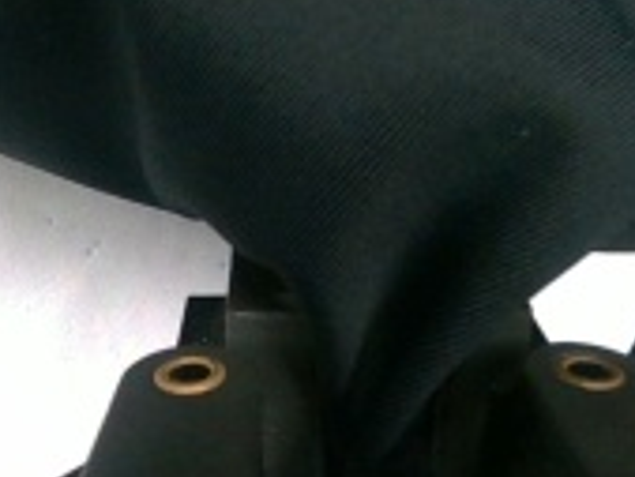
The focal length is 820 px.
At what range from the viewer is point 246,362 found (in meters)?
0.083

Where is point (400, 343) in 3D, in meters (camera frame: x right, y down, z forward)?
(0.009, 0.012, 0.089)

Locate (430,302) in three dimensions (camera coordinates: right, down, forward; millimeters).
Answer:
(12, 7, 88)

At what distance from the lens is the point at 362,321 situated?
0.089m

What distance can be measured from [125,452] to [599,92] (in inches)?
2.39

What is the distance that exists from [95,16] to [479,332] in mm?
52

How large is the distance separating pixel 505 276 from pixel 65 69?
5.2 cm

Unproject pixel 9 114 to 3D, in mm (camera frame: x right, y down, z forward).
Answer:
(-34, -14, 91)

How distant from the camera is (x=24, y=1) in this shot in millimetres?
87

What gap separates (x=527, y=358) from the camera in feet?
0.277

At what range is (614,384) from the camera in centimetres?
8.0

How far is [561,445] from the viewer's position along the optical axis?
71mm

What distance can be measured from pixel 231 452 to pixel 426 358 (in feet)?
0.087

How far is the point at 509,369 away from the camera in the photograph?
0.086 meters

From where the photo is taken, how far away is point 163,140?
9.1cm

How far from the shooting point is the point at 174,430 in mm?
72
